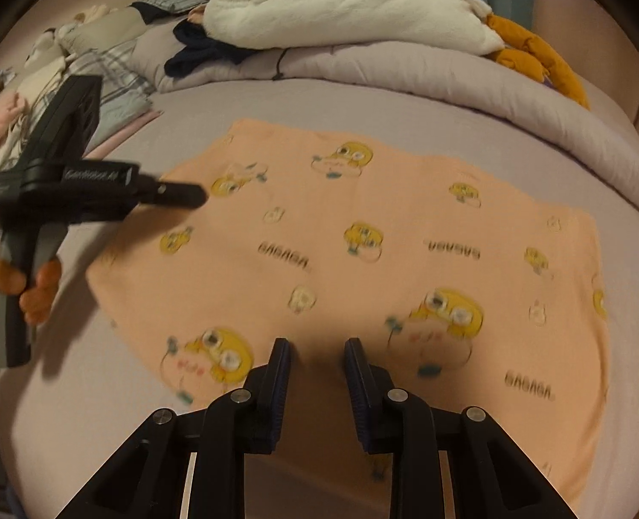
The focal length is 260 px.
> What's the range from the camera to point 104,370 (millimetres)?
The camera is 110 millimetres from point 104,370.
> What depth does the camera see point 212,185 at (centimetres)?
Looks like 19.5 centimetres.
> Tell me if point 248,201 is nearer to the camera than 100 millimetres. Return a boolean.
False
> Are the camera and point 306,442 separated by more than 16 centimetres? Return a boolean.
False
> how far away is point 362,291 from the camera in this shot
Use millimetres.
The depth is 143 millimetres.
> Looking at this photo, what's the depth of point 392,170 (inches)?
Roughly 7.4 inches from the viewpoint.
